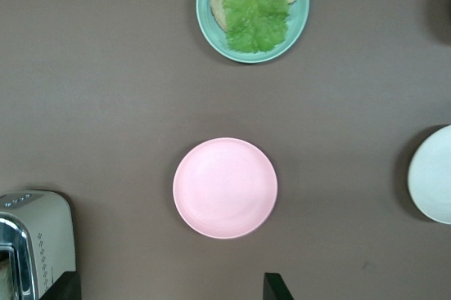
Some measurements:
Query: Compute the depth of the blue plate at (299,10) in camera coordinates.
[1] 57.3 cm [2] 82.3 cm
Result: [1] 57.3 cm
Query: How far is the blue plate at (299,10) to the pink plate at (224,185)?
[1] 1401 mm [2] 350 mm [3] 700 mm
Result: [2] 350 mm
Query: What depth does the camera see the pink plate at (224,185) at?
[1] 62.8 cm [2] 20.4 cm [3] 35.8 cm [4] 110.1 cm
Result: [1] 62.8 cm
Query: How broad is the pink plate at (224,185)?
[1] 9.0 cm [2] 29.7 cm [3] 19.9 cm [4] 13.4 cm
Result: [3] 19.9 cm
